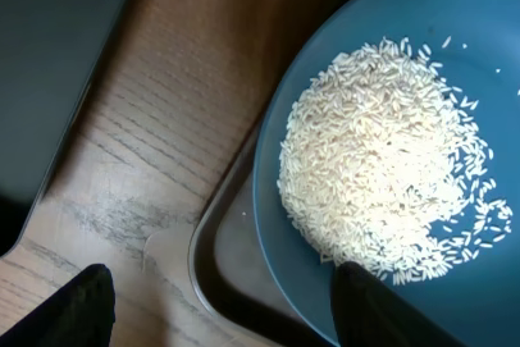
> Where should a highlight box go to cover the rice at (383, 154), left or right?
right
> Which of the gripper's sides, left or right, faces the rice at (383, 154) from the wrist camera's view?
right
